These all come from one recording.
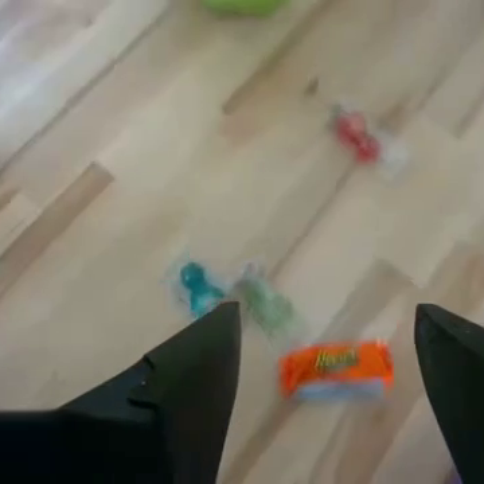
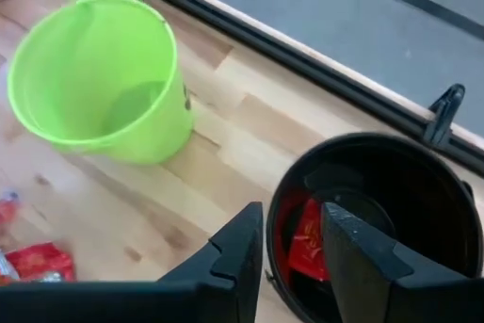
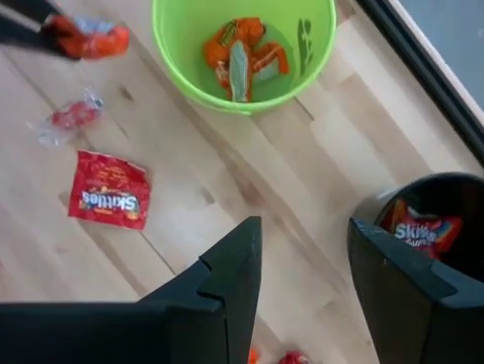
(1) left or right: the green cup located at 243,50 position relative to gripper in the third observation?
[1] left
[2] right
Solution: 1
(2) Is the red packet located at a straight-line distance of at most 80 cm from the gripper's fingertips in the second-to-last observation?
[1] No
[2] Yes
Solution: 2
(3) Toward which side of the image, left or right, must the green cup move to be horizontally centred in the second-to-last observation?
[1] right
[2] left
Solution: 1
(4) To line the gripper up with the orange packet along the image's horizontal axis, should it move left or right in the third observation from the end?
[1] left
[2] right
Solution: 2
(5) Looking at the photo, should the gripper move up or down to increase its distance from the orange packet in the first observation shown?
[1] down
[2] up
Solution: 2
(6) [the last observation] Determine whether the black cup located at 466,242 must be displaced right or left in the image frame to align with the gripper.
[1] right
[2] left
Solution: 2
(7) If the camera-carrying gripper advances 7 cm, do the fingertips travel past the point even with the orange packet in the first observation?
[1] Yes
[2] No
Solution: 2
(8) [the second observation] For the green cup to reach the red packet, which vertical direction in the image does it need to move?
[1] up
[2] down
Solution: 2
